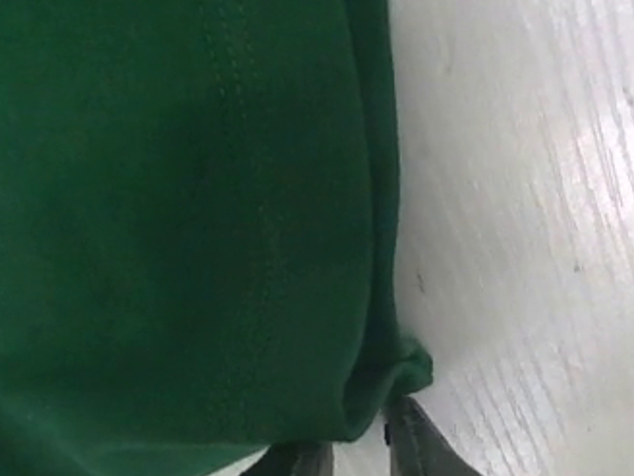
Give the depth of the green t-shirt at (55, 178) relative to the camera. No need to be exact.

That's 14 cm.

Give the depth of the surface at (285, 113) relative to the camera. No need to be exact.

That's 13 cm.

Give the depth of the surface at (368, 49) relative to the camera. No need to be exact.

That's 12 cm.

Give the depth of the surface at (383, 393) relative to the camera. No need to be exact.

That's 14 cm.

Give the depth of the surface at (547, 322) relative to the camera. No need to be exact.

That's 13 cm.

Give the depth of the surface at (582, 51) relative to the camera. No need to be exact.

That's 12 cm.

